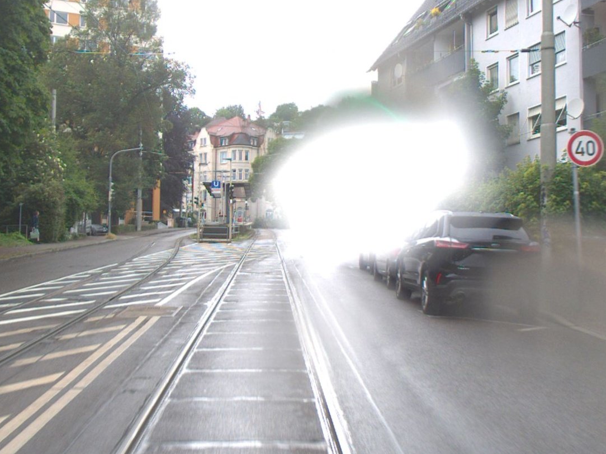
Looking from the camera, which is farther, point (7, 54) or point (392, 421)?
point (7, 54)

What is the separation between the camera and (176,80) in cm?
7315

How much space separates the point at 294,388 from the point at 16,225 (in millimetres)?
44285

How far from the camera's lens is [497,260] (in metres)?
14.4

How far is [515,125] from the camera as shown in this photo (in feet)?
143

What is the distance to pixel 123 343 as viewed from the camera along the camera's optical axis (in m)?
11.3

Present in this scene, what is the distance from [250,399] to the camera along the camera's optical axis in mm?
7703

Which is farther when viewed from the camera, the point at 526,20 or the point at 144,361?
the point at 526,20

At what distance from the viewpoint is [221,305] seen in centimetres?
1611

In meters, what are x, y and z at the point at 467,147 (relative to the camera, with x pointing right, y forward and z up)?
(7.67, 42.17, 3.54)

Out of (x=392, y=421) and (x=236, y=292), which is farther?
(x=236, y=292)

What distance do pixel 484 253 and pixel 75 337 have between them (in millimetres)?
6547

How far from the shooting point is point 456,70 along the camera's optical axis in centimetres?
4894

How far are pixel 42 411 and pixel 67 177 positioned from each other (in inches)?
2020

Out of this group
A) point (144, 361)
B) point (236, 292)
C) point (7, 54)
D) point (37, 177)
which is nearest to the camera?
point (144, 361)

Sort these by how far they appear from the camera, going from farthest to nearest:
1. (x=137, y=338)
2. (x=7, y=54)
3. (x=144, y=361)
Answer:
(x=7, y=54) > (x=137, y=338) > (x=144, y=361)

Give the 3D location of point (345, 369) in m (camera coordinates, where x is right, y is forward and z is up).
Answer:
(0.44, 9.31, -1.40)

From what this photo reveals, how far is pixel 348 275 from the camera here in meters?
24.7

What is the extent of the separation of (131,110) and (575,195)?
56.2m

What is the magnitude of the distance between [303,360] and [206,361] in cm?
106

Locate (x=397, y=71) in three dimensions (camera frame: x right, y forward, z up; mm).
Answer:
(5792, 55388, 9094)

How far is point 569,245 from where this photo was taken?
896 inches

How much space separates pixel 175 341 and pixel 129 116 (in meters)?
65.1
